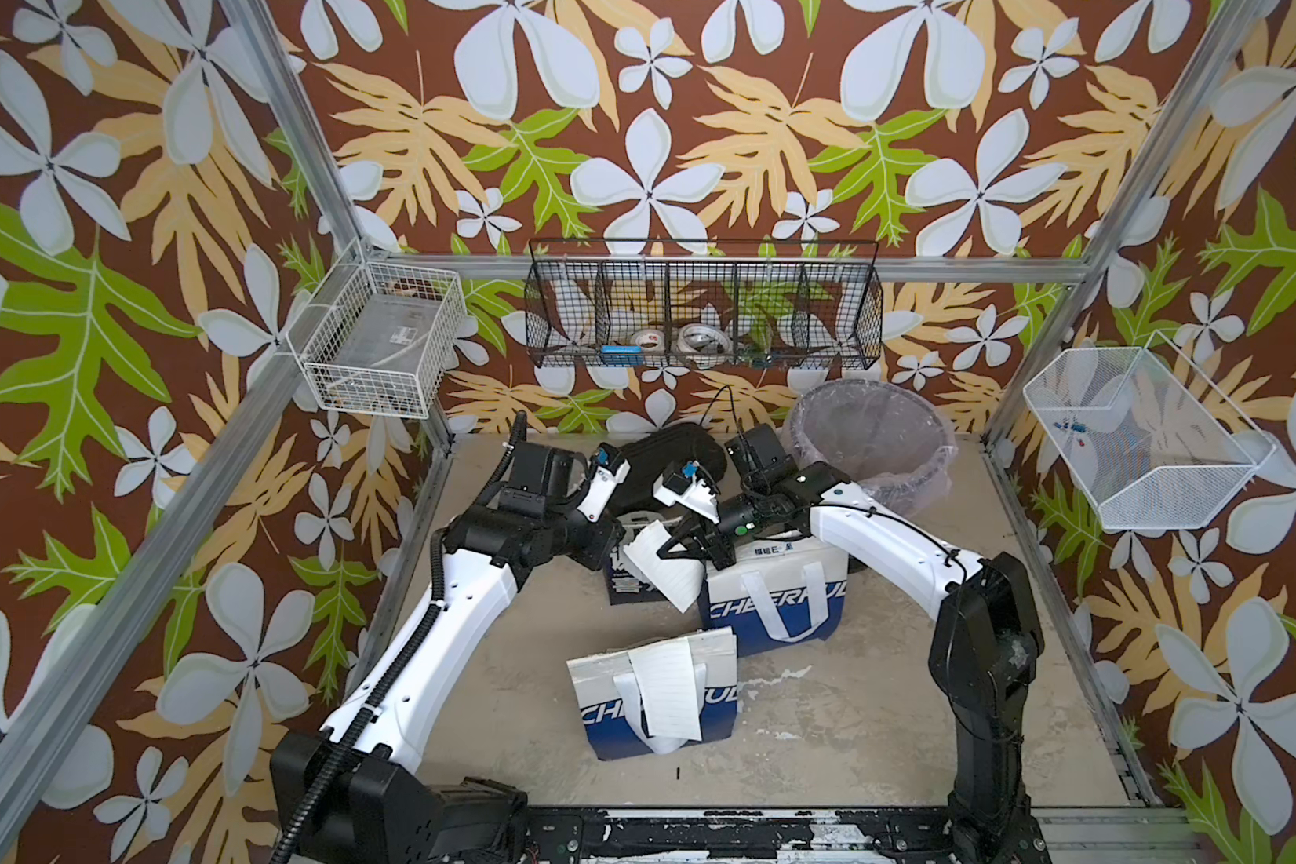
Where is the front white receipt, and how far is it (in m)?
(664, 673), 0.678 m
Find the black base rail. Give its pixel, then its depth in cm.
(780, 840), 76.5 cm
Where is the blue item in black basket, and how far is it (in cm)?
(613, 354), 91.5 cm
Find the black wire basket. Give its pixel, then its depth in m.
(643, 304), 0.995 m
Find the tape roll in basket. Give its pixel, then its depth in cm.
(704, 343), 99.4 cm
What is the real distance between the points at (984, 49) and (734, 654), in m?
0.828
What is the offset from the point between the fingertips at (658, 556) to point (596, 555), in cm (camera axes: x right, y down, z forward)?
-7.0, -1.2, -10.4
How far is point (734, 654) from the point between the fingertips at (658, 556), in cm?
18.6
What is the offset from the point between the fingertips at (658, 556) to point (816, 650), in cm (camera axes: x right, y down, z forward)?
24.7, 16.4, 11.8
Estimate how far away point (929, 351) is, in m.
1.107
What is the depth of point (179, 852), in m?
0.607
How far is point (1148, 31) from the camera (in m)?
0.728
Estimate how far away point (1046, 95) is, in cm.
77.9
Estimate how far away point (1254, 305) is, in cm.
68.0
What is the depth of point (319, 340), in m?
0.802
